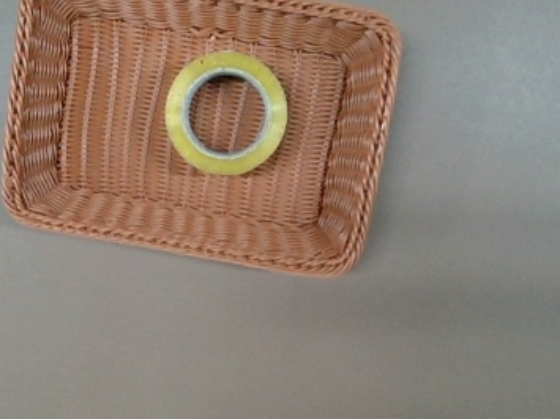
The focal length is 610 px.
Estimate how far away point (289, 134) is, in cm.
61.3
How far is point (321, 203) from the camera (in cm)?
62.4
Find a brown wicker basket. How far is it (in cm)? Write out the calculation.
Location: (109, 32)
Edge pixels: (11, 85), (382, 150)
Apparent size = √((382 − 11)² + (150 − 85)²) = 377 px
Actual size ≈ 34.5 cm
Depth = focal length × actual size ÷ apparent size = 610 × 34.5 ÷ 377 = 55.8 cm
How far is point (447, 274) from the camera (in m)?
0.634
